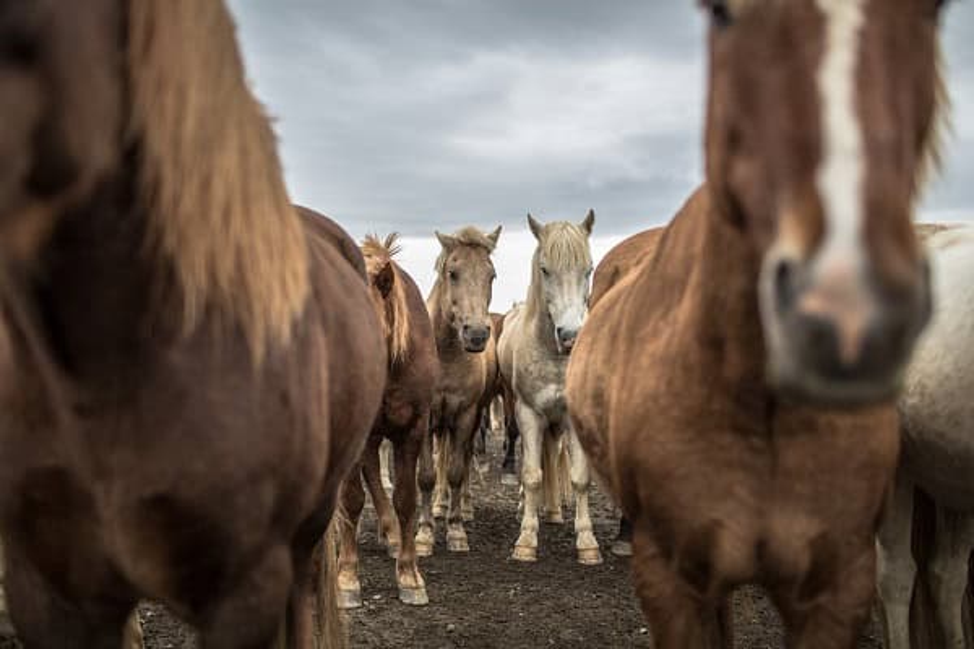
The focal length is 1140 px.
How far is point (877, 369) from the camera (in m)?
2.127
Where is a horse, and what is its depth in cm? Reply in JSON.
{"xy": [393, 425], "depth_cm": 477.6}
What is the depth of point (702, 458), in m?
2.591
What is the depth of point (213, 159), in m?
2.420
